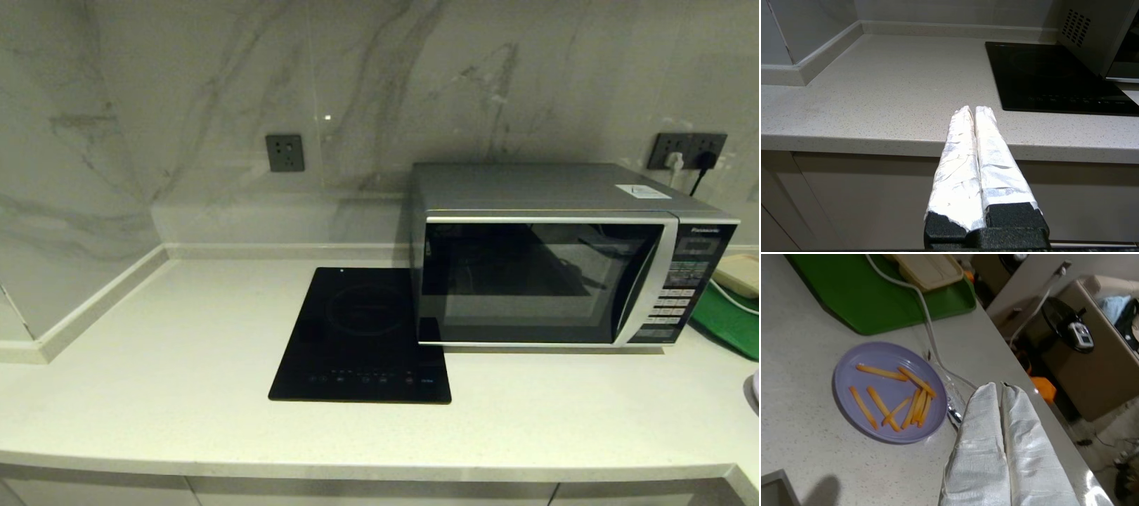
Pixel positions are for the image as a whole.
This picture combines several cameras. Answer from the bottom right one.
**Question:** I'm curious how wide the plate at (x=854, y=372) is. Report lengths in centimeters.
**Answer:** 18.7

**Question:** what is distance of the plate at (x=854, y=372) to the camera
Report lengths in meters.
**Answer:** 0.486

